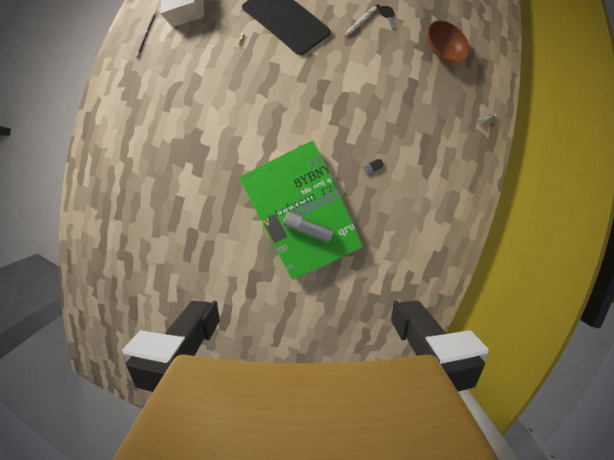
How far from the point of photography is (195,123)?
0.38m

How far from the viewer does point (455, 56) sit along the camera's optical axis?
14.05 inches

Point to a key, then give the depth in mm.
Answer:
[388,14], 345 mm

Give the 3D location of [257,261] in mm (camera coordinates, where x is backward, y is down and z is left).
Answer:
(-421, 50, 80)

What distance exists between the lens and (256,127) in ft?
1.25

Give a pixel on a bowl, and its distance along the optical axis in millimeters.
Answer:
[448,42], 356 millimeters

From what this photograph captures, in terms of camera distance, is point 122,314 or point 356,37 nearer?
point 356,37

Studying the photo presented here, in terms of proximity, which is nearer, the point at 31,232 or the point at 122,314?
the point at 122,314

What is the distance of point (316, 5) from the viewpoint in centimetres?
34.2

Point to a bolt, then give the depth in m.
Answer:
(483, 120), 0.378 m

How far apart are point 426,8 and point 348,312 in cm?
58.9

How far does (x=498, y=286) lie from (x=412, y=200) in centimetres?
28.4

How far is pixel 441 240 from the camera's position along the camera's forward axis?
428 millimetres

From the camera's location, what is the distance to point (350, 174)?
40.1 cm

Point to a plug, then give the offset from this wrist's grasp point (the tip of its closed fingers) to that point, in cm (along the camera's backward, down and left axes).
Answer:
[373, 166], offset (-25.9, -14.1, -10.3)

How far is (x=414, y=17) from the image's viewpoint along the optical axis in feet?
1.15

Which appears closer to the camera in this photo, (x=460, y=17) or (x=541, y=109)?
(x=460, y=17)

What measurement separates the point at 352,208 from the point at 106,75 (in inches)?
20.64

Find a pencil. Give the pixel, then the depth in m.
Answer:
(362, 20), 0.344 m

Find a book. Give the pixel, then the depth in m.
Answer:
[305, 198], 0.382 m

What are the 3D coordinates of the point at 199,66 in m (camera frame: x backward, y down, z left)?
(-0.357, -0.267, 0.175)

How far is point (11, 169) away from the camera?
3.146 feet

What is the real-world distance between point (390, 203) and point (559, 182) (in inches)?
13.83
